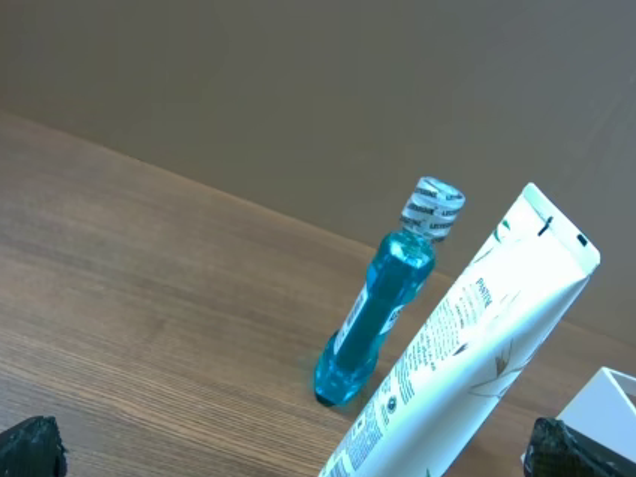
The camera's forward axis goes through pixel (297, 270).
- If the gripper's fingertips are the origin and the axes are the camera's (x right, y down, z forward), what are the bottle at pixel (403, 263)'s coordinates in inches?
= (2.7, -1.5, 8.2)
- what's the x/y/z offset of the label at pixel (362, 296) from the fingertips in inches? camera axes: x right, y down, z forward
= (1.8, -0.6, 9.3)
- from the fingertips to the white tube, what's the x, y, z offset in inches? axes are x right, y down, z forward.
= (3.1, -1.0, 3.1)
